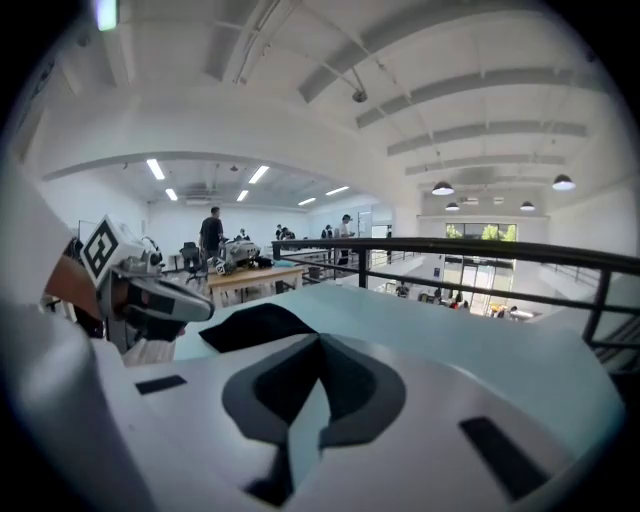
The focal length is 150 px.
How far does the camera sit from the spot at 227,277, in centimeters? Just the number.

110.7

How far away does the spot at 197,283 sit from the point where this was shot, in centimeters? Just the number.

341.0

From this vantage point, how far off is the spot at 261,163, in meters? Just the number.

1.947

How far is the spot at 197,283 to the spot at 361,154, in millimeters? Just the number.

5514

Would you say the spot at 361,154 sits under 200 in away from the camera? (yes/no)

yes

